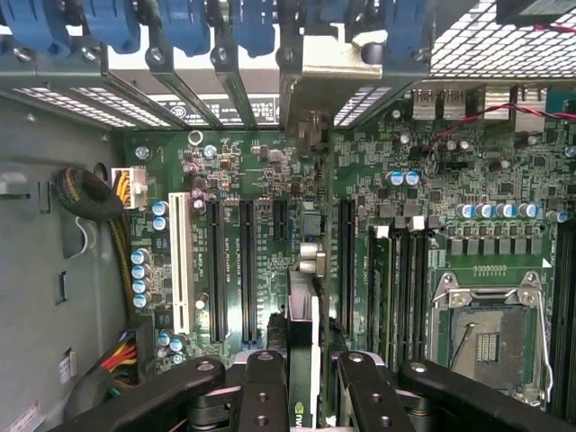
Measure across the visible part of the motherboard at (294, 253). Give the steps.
True span ≈ 27.3 cm
Edge pixels: (134, 247), (555, 263)
Span in the image = √((555 - 134)² + (263 - 247)²) = 421 px
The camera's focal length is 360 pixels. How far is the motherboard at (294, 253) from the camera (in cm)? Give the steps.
Distance = focal length · true span / span in the image = 360 · 27.3 / 421 = 23.3 cm
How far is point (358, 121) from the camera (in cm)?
19.7
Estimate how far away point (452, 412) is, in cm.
8.9
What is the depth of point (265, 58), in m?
0.11
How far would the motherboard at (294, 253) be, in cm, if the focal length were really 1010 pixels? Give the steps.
Distance = focal length · true span / span in the image = 1010 · 27.3 / 421 = 65.5 cm
